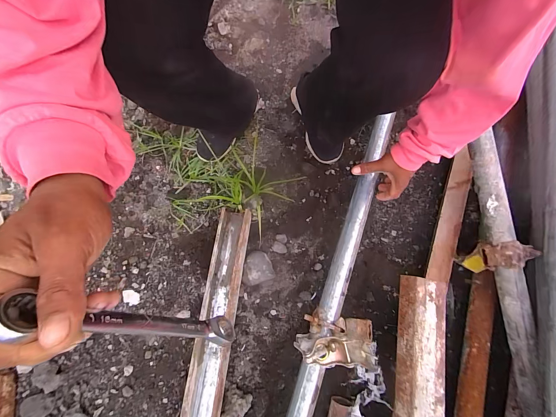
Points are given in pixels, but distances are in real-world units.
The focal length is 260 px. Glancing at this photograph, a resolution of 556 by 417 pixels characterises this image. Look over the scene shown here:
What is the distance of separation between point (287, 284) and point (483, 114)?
0.54 metres

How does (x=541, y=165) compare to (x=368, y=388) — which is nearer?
(x=541, y=165)

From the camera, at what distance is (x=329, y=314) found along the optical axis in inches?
21.28

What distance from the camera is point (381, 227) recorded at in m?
0.73

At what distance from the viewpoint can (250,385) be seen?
64.2 centimetres

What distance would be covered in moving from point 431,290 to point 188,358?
1.910 feet

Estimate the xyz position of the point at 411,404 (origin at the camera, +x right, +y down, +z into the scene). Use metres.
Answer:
(0.235, 0.346, 0.465)

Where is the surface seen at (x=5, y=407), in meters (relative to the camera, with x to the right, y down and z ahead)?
(-0.609, 0.445, 0.590)

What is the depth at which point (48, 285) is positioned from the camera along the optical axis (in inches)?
6.07

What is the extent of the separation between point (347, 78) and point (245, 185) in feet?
1.29

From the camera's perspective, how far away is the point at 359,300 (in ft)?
2.24

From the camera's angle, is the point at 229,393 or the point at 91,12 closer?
the point at 91,12

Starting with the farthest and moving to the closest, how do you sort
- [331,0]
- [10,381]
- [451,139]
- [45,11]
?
[331,0]
[10,381]
[451,139]
[45,11]

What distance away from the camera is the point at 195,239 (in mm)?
735

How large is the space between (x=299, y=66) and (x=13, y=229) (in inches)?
35.28

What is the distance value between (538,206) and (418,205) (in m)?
0.24

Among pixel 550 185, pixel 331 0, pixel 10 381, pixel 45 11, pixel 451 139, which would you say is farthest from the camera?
pixel 331 0

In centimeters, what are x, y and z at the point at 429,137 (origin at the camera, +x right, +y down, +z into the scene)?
(24.7, -11.5, 43.2)

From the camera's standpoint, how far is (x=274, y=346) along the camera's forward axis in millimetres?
663

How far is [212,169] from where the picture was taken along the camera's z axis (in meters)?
0.79

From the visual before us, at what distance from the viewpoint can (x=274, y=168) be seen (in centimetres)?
79.1

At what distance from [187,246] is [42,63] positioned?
56.5 cm

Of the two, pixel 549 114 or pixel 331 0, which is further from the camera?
pixel 331 0
